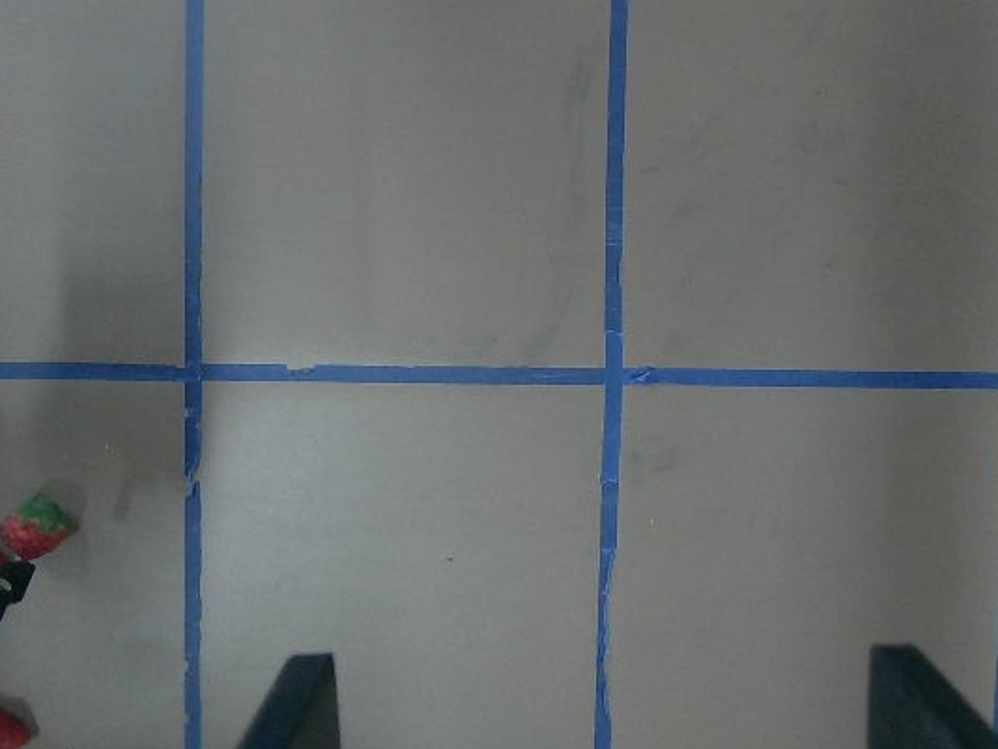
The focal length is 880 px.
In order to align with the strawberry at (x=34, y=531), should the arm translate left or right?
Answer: left
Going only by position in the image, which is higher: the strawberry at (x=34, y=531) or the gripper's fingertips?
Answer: the strawberry at (x=34, y=531)
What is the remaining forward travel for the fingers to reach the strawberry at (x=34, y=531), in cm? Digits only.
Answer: 31.3
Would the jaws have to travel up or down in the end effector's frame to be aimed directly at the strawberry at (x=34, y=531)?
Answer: down
